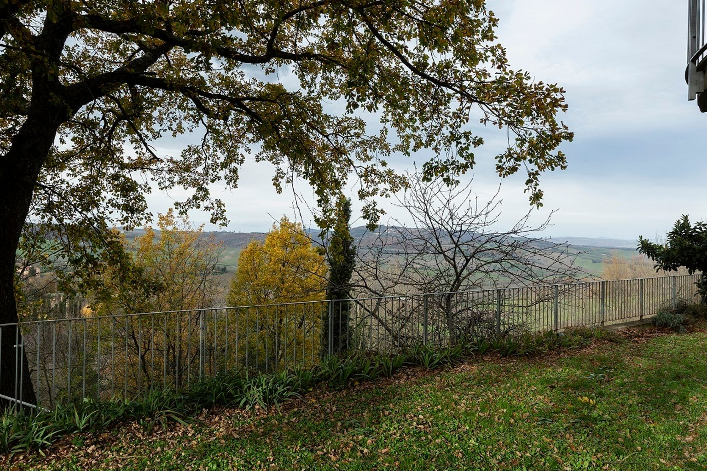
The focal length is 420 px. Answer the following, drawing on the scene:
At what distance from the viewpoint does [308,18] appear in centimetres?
740

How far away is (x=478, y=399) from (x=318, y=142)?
667 cm

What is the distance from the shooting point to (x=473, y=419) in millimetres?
5398

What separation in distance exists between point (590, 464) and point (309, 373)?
12.7 ft

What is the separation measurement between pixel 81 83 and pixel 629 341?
42.1 feet

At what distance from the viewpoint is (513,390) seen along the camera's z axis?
21.4 feet

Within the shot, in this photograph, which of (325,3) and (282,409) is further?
(325,3)

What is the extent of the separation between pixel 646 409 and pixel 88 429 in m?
7.17

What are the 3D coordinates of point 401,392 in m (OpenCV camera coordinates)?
(0.72, 2.41, 6.48)

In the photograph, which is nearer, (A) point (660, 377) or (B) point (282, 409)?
(B) point (282, 409)

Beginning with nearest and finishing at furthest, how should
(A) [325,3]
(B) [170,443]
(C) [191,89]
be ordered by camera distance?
(B) [170,443] → (A) [325,3] → (C) [191,89]

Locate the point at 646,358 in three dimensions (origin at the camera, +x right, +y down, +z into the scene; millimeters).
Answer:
(5771, 2438, 8467)

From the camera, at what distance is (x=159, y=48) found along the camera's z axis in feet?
26.0

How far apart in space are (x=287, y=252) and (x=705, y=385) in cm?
1640

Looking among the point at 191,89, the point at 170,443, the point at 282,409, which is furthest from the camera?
the point at 191,89

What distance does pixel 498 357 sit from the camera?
8562 mm

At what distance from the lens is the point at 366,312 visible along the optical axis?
8.97m

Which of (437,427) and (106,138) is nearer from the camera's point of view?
(437,427)

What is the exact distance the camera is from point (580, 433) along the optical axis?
195 inches

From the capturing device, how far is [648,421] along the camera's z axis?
17.4 ft

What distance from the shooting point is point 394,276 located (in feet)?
34.4

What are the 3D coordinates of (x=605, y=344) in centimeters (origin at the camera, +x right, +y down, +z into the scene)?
(578, 252, 986)

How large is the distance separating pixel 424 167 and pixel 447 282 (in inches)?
134
